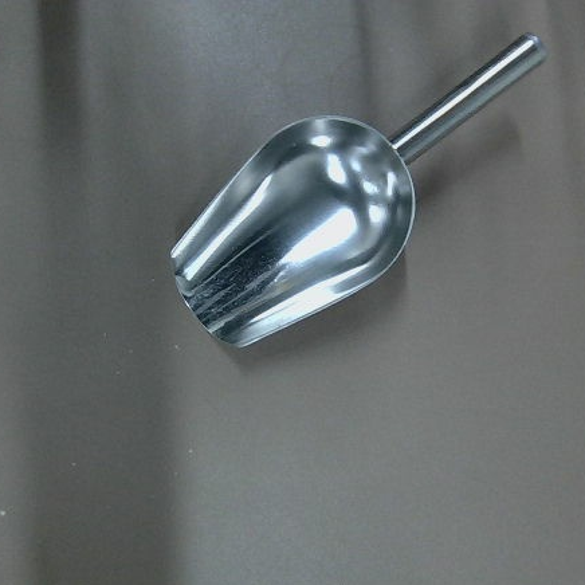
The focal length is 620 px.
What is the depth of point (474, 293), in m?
0.379
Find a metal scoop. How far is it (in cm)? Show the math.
Position in the image: (314, 218)
Endpoints: (308, 119), (411, 223)
Size in pixels = sqrt((411 - 308)^2 + (223 - 119)^2) = 146 px
Real size: about 8.1 cm
Distance = focal length * real size / size in pixels = 620 * 8.1 / 146 = 34.4 cm
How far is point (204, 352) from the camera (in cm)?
37.7
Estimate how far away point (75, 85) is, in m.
0.380
